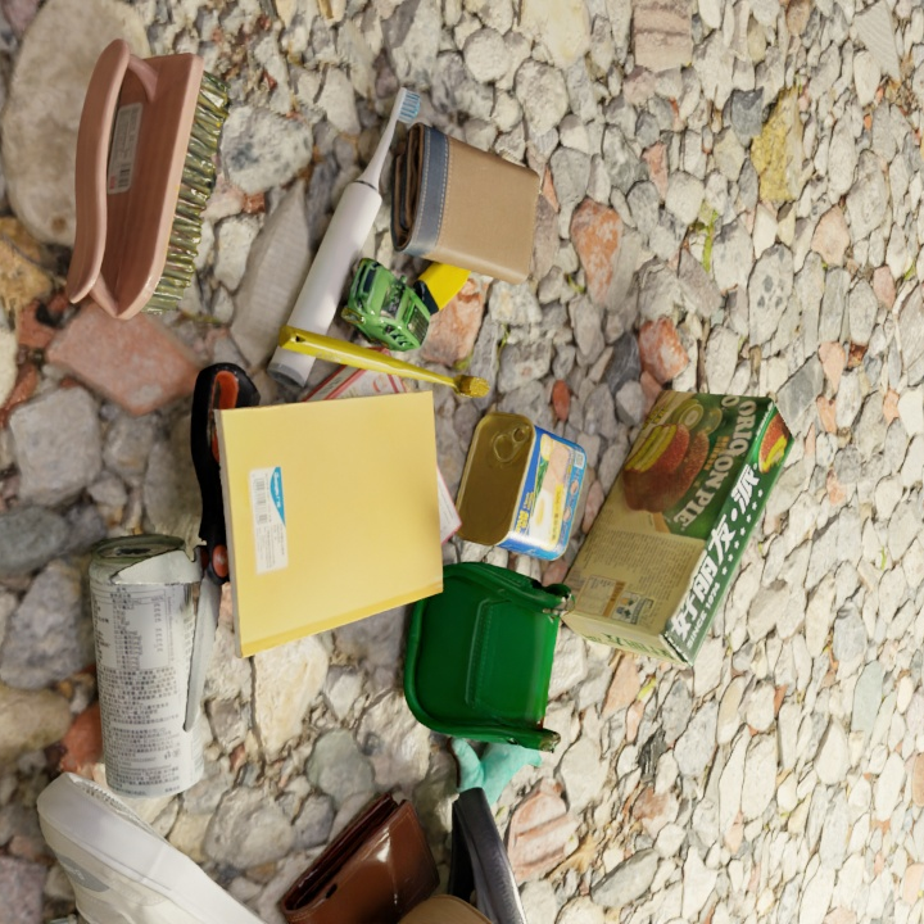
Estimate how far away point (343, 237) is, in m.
0.764
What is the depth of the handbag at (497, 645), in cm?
86.1
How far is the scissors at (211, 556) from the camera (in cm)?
69.6
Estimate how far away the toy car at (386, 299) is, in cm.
79.2
